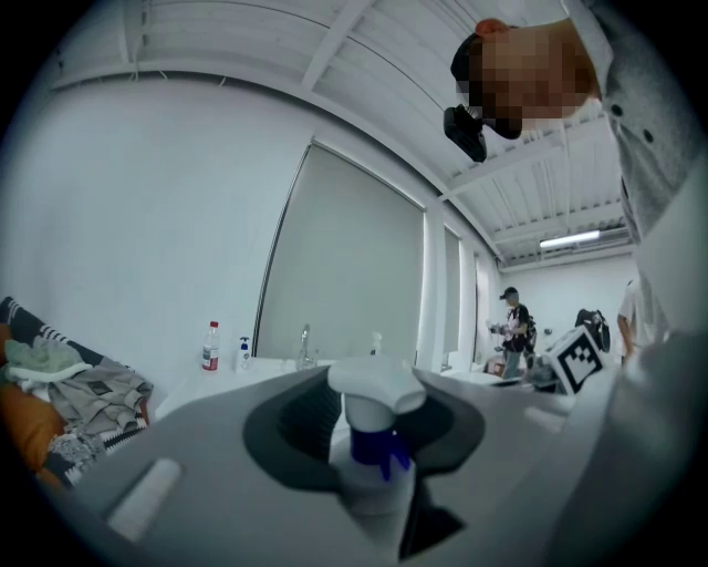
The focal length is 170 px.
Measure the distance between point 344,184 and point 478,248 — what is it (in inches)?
107.86

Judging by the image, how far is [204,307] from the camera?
623 mm

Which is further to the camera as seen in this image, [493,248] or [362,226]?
[493,248]

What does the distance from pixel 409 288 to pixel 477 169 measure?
1634 millimetres

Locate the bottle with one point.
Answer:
(373, 399)

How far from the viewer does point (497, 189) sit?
1.700m

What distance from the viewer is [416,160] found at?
4.673 feet

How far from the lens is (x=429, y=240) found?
1836mm

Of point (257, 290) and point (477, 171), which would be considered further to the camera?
point (477, 171)

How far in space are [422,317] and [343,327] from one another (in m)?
0.950

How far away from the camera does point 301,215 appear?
111.0 centimetres

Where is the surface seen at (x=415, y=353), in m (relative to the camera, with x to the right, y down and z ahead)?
(0.623, 0.747, 1.636)

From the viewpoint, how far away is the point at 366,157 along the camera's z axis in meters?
1.369

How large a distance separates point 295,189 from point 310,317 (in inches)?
36.49

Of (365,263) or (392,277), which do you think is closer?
(365,263)

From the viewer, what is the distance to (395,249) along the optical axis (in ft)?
5.210

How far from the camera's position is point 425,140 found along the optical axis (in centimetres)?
133.6

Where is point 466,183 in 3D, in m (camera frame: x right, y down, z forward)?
(1.300, -1.186, 1.594)
